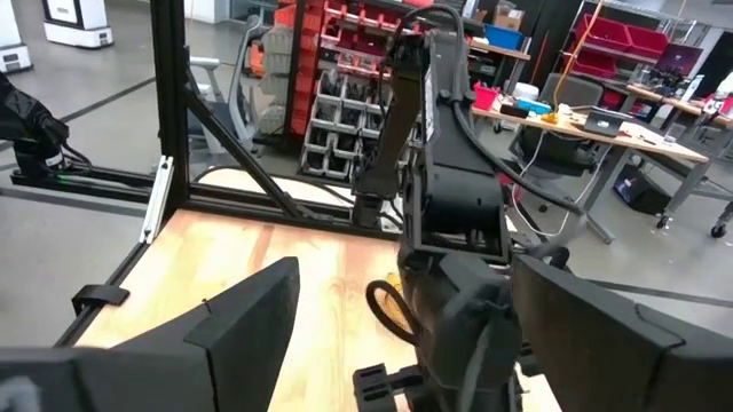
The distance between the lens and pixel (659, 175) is 363.2 cm.
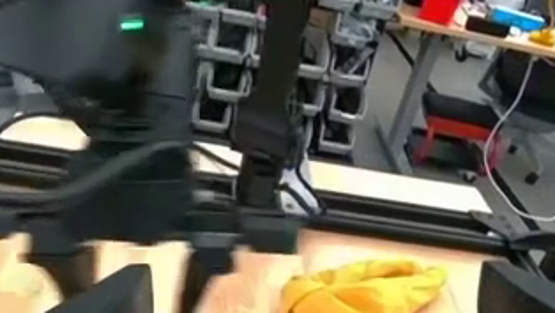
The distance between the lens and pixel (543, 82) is 272.1 cm.
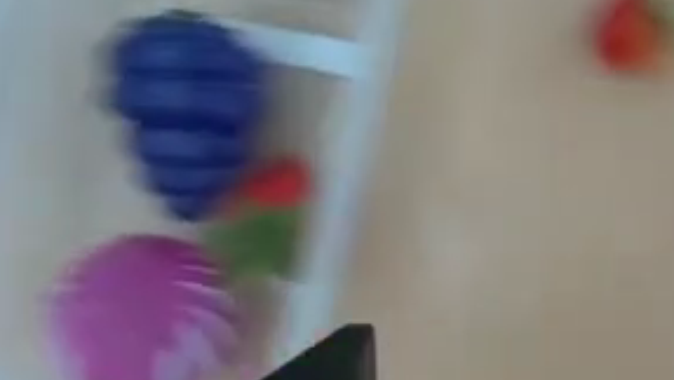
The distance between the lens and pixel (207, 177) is 24.3 cm.
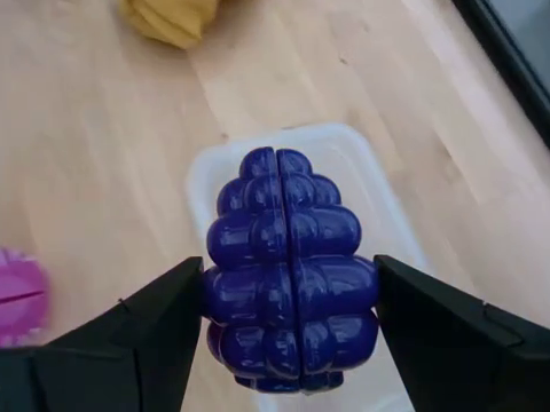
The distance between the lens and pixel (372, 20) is 36.7 cm.
